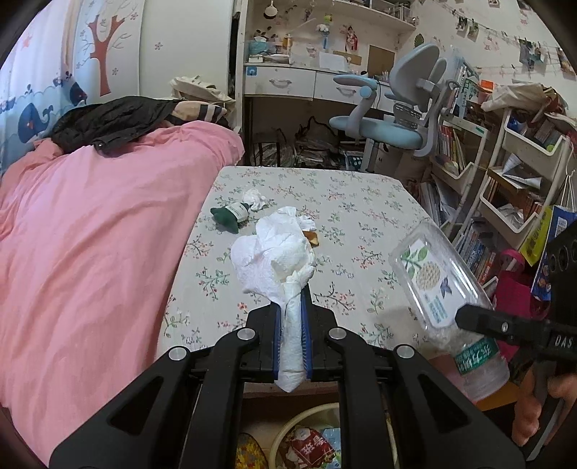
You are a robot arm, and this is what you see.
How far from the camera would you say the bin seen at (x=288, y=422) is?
258 mm

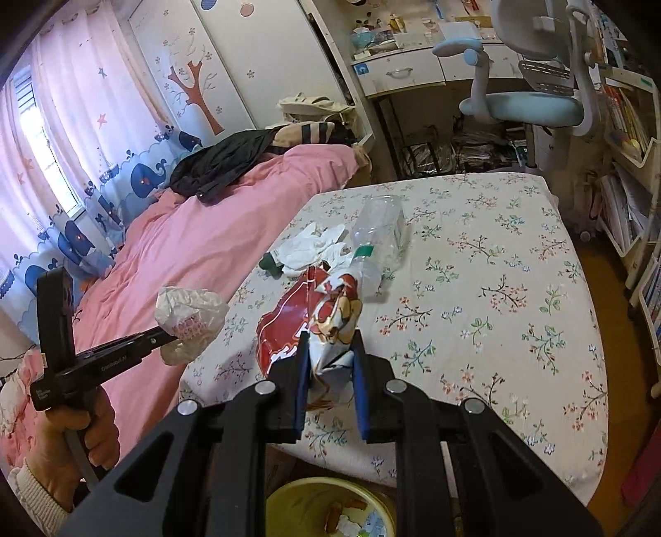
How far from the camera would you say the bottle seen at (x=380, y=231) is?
302 mm

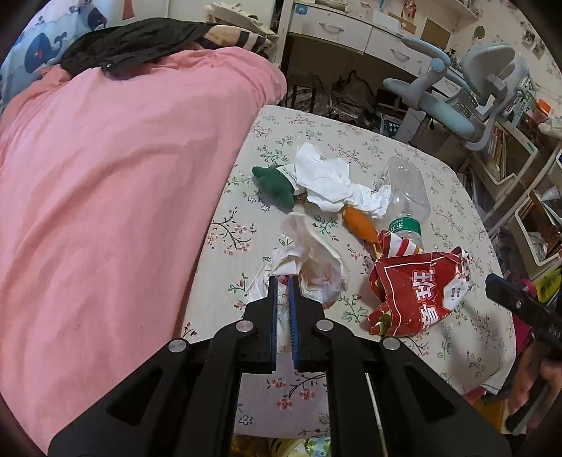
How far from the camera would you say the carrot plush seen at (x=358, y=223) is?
219 mm

